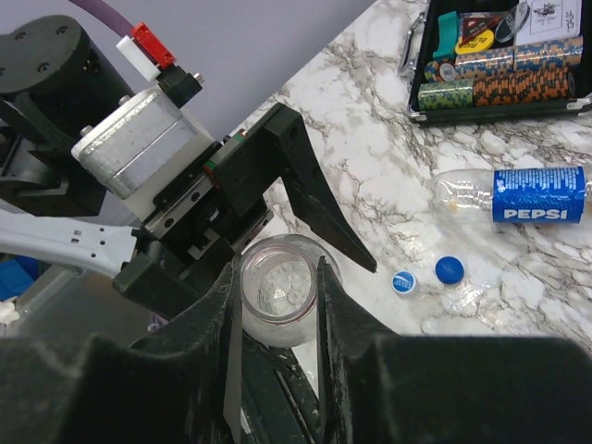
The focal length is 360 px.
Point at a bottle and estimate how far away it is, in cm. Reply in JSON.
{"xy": [537, 194], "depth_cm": 35.3}
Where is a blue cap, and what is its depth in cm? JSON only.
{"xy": [449, 267], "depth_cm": 40.7}
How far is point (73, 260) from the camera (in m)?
0.432
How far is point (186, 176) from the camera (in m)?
0.197
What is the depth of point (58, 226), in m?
0.429
